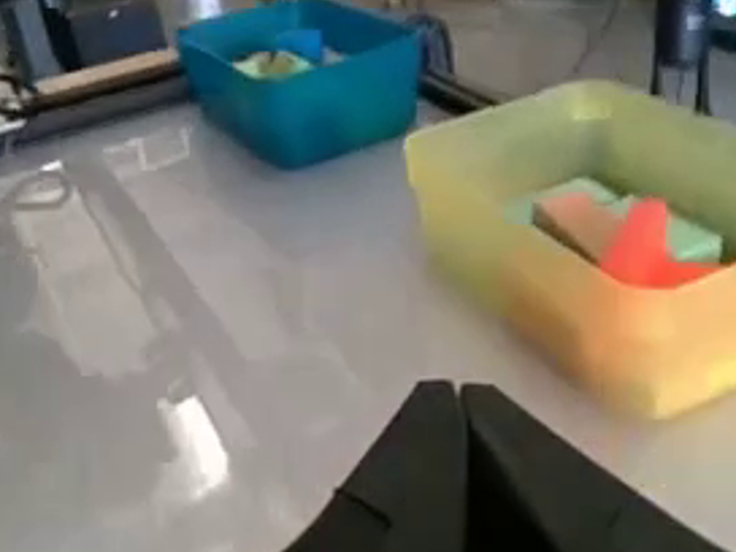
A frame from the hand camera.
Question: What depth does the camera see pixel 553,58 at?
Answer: 3.095 m.

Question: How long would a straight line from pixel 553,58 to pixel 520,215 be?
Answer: 2.794 m.

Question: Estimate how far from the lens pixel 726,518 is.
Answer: 0.298 m.

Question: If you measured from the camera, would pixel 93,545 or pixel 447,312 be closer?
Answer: Pixel 93,545.

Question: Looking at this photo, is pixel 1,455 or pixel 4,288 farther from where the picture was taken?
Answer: Pixel 4,288.

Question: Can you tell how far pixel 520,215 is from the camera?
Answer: 0.460 m.

